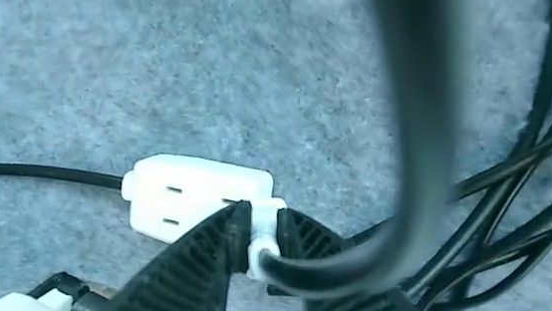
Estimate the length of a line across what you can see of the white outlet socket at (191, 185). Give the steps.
Real span: about 4.4 cm
Endpoints: (129, 212), (238, 166)
Apparent span = sqrt((238 - 129)^2 + (212 - 166)^2) = 118 px
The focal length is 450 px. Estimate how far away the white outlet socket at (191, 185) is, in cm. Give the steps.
Depth = focal length * real span / apparent span = 450 * 4.4 / 118 = 16.8 cm
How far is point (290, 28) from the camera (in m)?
0.16
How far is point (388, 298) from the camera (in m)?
0.09
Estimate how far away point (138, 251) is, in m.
0.19
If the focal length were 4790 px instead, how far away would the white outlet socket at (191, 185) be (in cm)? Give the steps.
Depth = focal length * real span / apparent span = 4790 * 4.4 / 118 = 178.6 cm
